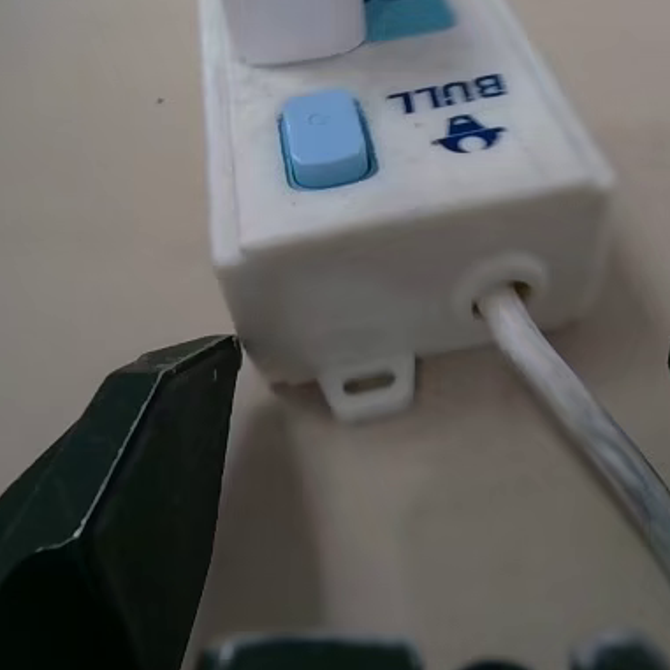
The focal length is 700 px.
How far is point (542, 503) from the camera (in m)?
0.10
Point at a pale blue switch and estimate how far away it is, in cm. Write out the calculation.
Location: (324, 139)
Edges: (282, 149), (367, 129)
Size in the image = √((367 - 282)² + (149 - 129)²) = 87 px
True size ≈ 1.3 cm
Distance from the camera = focal length · true size / size in the image = 700 · 1.3 / 87 = 10.5 cm
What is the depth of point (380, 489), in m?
0.10
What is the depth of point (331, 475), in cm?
10.7
